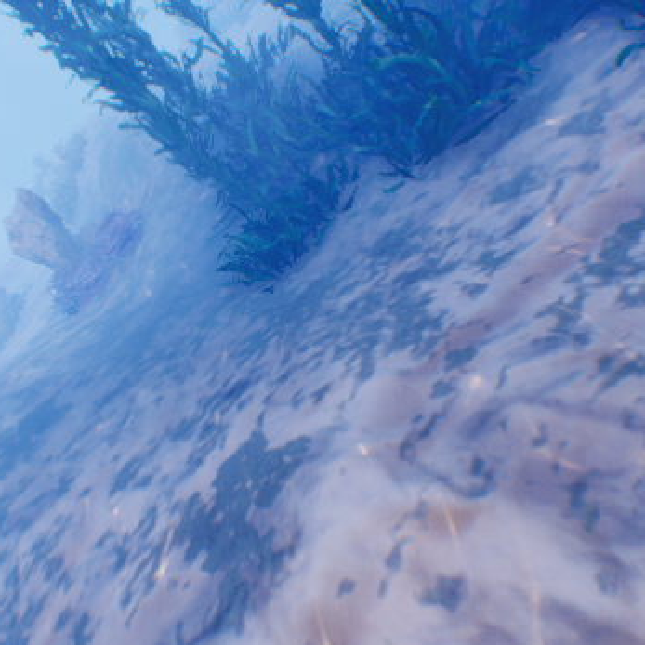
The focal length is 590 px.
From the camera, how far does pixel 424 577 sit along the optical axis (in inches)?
125

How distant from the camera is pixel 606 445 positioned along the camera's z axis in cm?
317

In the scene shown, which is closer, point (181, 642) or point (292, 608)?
point (292, 608)

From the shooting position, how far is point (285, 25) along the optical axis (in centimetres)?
1691

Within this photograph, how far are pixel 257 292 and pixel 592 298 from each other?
4.68 m

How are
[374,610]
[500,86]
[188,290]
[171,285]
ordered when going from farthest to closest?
[171,285], [188,290], [500,86], [374,610]

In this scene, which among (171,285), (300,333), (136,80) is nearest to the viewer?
(300,333)

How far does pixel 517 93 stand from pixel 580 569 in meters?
5.53

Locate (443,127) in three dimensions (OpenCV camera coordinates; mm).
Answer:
(1326, -2228, 6784)

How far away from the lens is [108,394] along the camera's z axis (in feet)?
25.7

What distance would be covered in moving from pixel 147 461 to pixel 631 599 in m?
4.25

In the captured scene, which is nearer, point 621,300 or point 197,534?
point 621,300

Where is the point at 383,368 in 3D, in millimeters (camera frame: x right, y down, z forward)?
(417, 320, 4510)

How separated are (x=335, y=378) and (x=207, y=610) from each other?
185 centimetres

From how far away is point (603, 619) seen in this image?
2757mm

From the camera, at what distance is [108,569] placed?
196 inches

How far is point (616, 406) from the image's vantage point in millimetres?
3252

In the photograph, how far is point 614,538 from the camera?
9.58 feet

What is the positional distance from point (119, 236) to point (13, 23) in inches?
2590

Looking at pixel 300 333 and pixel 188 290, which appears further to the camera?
pixel 188 290

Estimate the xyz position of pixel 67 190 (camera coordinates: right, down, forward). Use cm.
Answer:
(-951, -492, 2071)

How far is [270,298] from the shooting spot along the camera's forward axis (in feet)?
24.5

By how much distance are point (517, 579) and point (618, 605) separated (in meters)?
0.39
